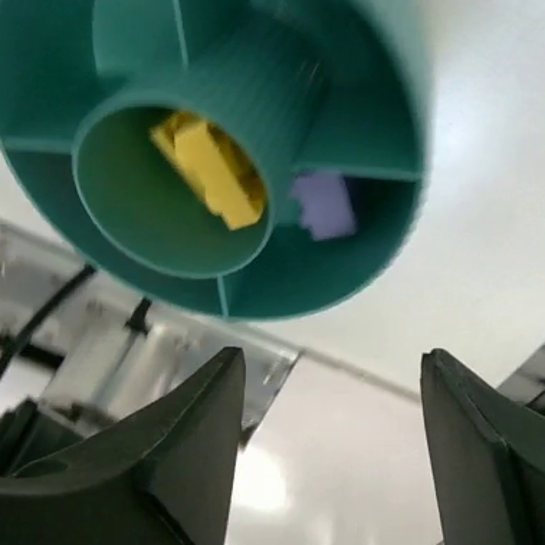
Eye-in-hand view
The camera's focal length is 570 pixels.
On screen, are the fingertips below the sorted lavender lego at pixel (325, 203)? yes
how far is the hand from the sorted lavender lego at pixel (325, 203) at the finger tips approx. 9.7 cm
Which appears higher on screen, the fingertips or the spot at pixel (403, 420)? the fingertips
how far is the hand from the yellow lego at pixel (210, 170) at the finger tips approx. 6.1 cm
